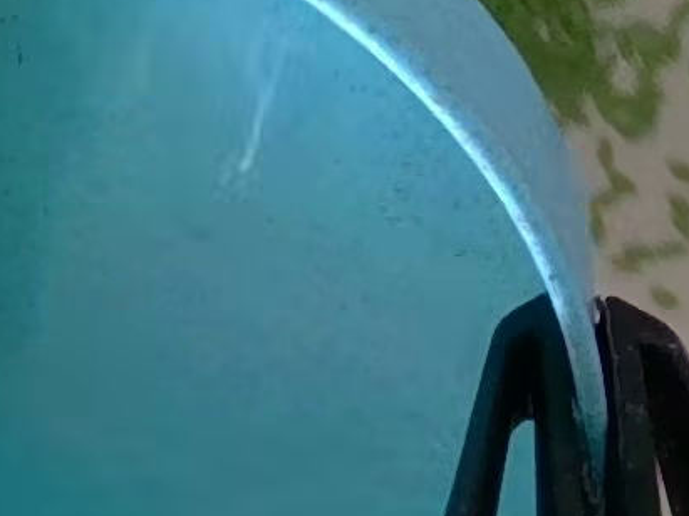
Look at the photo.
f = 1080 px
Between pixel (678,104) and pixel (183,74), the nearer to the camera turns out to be pixel (183,74).
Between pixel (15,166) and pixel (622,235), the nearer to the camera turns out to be pixel (15,166).
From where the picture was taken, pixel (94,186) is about 17.4 cm away.
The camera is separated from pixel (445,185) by 15.7 cm.
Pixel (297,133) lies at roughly 16.3 cm from the camera.
